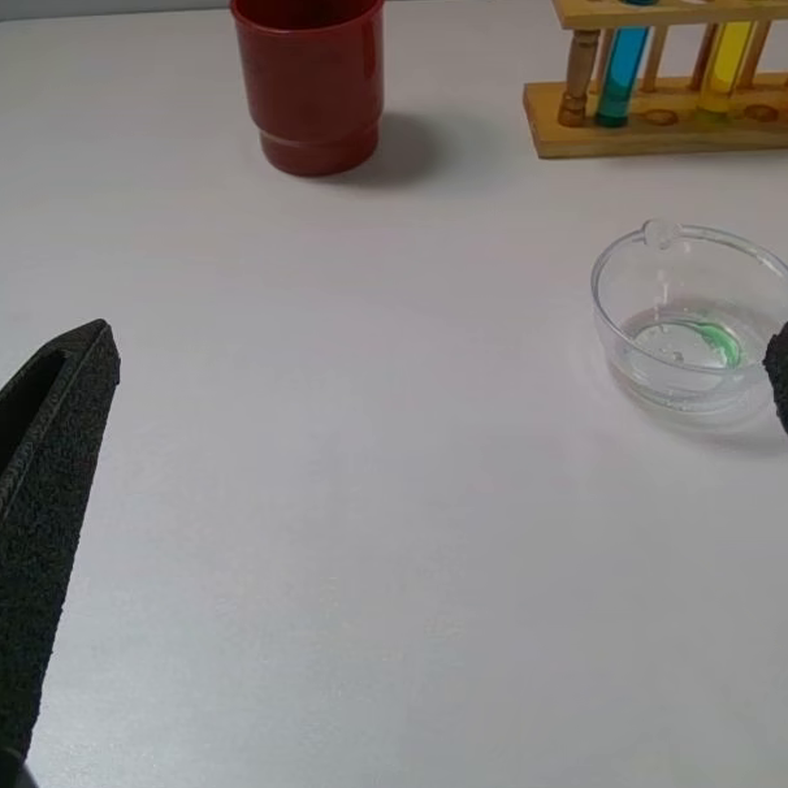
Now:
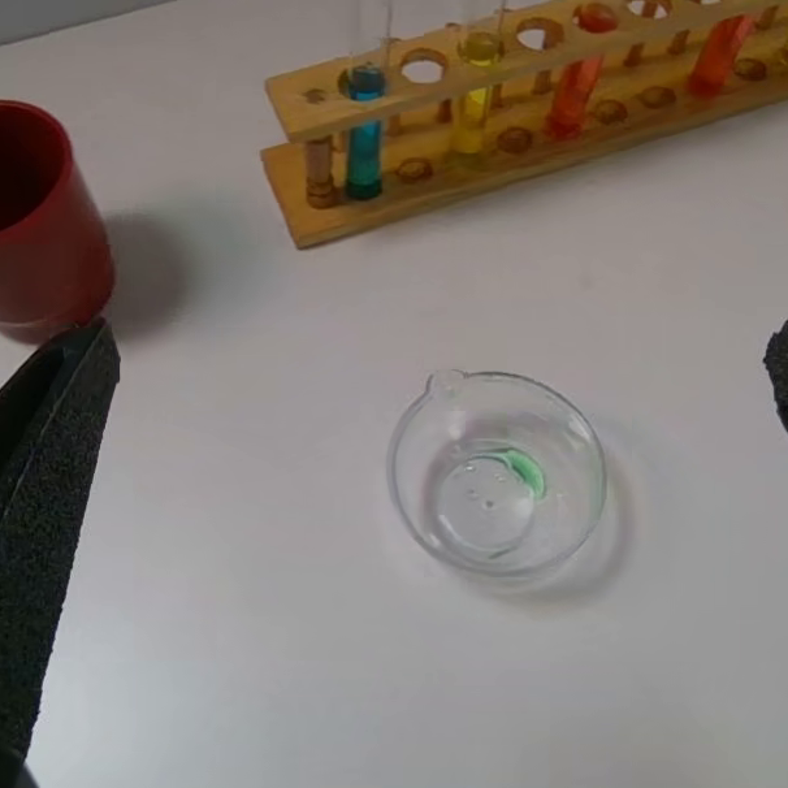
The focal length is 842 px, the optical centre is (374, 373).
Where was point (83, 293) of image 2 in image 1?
[352, 133]
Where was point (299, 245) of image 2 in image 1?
[541, 154]
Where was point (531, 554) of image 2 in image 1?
[715, 406]
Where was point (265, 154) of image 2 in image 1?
[528, 86]
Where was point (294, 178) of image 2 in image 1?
[549, 101]
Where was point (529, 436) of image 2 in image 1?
[730, 319]
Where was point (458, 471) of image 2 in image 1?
[653, 329]
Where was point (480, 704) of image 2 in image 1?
[637, 507]
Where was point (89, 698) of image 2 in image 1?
[267, 412]
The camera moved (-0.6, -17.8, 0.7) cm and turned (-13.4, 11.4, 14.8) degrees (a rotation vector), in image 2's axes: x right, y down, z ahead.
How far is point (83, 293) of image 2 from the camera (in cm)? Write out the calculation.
Match in image 1: (352, 133)
Lens distortion: small
Corrected for the turn = (352, 133) rotated by (13.4, -11.4, -14.8) degrees = (73, -72)
Parallax in y = -72 - 293 = -365 px
Pixels from centre = -72 - 373 = -445 px
Depth = (focal length × move down - pixels from centre × move ahead) / parallax = (842 × (-17.8) - (-445) × 0.7) / (-365) = (-14987.6 - (-311.5)) / (-365) = -14676.1 / (-365) = 40.2 cm
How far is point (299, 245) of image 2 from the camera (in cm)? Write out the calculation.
Match in image 1: (541, 154)
Lens distortion: small
Corrected for the turn = (541, 154) rotated by (13.4, -11.4, -14.8) degrees = (287, -86)
Parallax in y = -86 - 245 = -331 px
Pixels from centre = -86 - 373 = -459 px
Depth = (focal length × move down - pixels from centre × move ahead) / parallax = (842 × (-17.8) - (-459) × 0.7) / (-331) = (-14987.6 - (-321.3)) / (-331) = -14666.3 / (-331) = 44.3 cm
